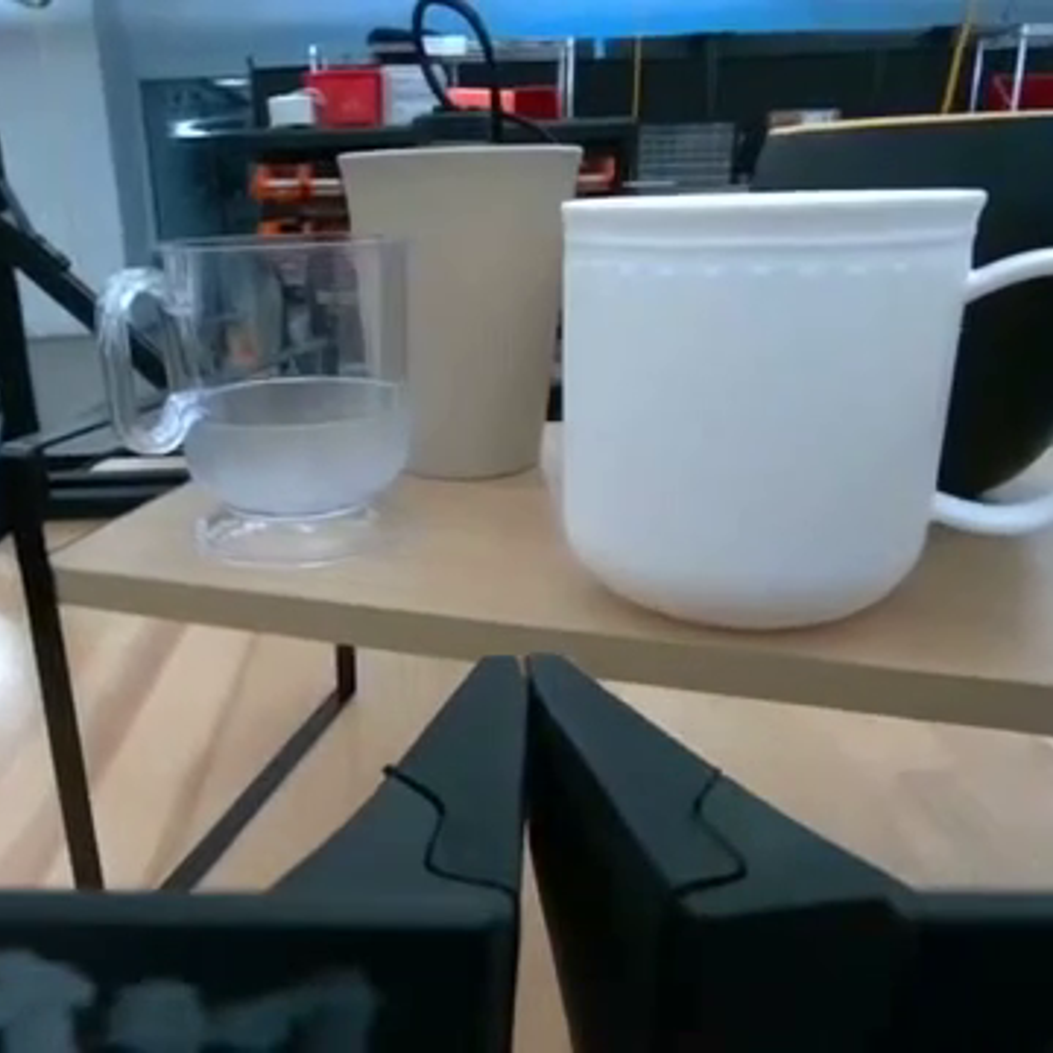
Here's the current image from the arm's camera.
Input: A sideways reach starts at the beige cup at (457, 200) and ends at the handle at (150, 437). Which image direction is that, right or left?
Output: Left.
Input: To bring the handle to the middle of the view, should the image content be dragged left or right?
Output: Right.
